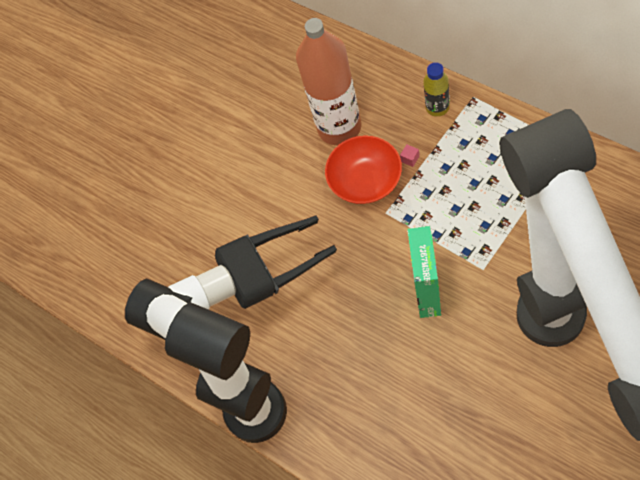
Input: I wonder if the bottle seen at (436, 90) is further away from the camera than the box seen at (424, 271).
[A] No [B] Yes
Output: B
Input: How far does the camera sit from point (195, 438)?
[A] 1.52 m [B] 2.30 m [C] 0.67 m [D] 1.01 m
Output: B
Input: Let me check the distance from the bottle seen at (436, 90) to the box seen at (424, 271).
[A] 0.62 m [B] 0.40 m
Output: B
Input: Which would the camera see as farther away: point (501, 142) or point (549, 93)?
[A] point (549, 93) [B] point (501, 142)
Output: A
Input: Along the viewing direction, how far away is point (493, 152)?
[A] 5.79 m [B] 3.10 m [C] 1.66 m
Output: C
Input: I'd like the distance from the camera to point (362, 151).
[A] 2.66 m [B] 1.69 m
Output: B
